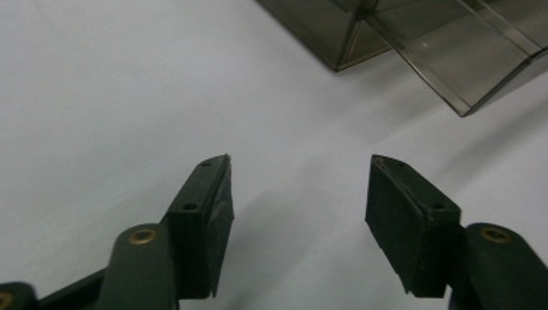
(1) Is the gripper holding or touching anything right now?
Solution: No, the jaws are open and there is nothing between them.
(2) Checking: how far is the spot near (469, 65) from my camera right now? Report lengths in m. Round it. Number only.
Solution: 0.12
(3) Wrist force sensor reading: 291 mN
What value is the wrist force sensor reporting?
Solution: The wrist force sensor is reporting 291 mN.
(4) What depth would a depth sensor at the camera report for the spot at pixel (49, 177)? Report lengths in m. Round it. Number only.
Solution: 0.13
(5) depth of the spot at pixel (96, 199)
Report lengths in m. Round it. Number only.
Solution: 0.13
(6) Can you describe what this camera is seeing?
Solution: Two dark gripper jaws reach in from the bottom of the view over a plain, pale surface. Near the top right is a see-through, smoky-grey plastic object with flat panels and an angled part that juts out. The rest of the surface in view looks empty.
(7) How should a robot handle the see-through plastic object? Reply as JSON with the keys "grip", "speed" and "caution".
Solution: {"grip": "light", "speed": "slow", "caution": "The panels look thin and could scratch or crack, so avoid squeezing or prying hard."}
